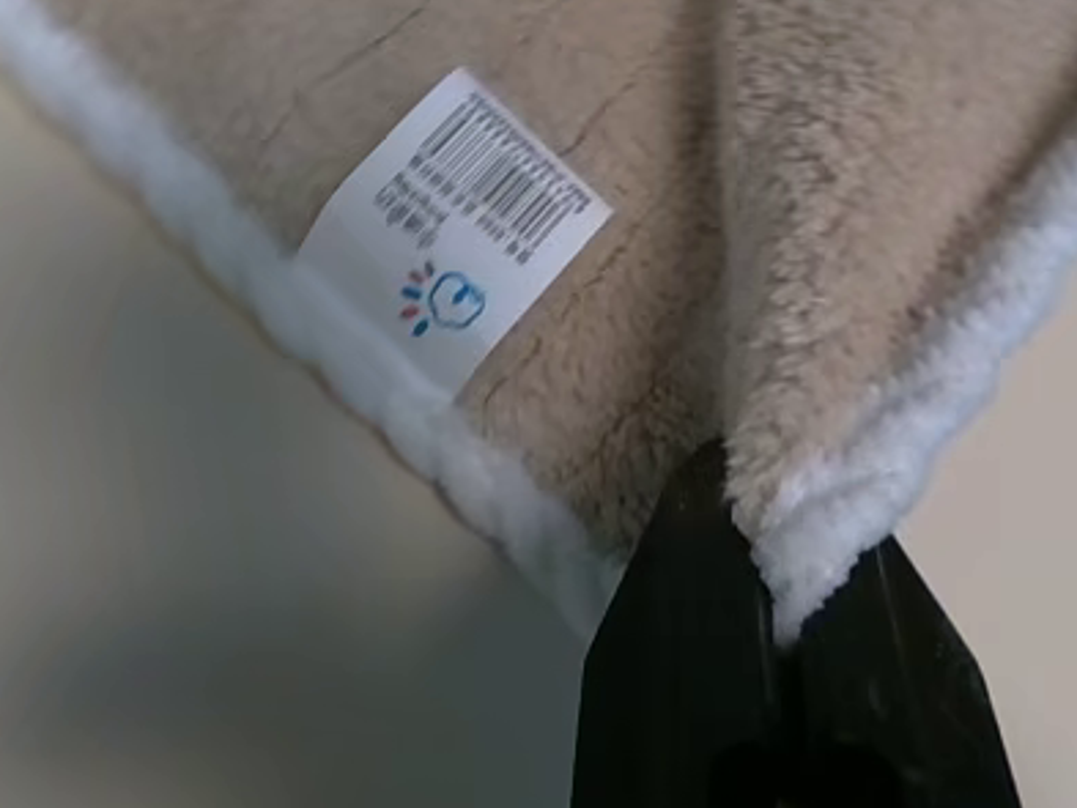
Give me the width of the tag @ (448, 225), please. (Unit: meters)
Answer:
0.026 meters
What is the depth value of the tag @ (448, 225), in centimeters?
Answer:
11.4 centimeters
